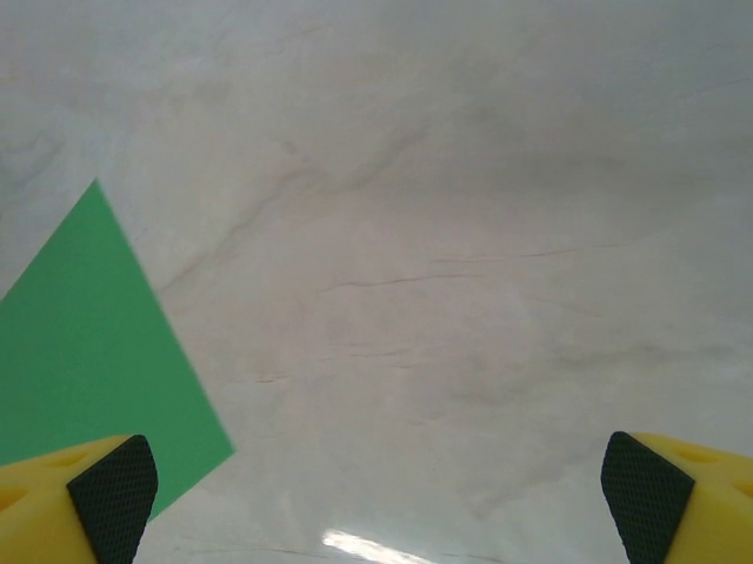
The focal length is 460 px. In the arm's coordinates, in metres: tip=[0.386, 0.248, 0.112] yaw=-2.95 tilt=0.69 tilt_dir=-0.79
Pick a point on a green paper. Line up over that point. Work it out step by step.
Green paper: pixel (95, 367)
Where the gripper would land: (482, 394)
Error right in the picture ≈ -0.239 m
Error up in the picture ≈ 0.006 m
Picture right, in the arm's axes = (cos(yaw), sin(yaw)) = (cos(-2.95), sin(-2.95)) = (-0.982, -0.190)
Picture up, in the arm's axes = (-sin(yaw), cos(yaw)) = (0.190, -0.982)
Move = error right × picture right + error up × picture up = -0.239 × (-0.982, -0.190) + 0.006 × (0.190, -0.982) = (0.236, 0.040) m
Goal = tip + move = (0.386, 0.248) + (0.236, 0.040) = (0.622, 0.288) m
Length of the move = √(0.236² + 0.040²) = 0.239 m
Lined up already (within 0.02 m)? 0.239 ≥ 0.02, so no
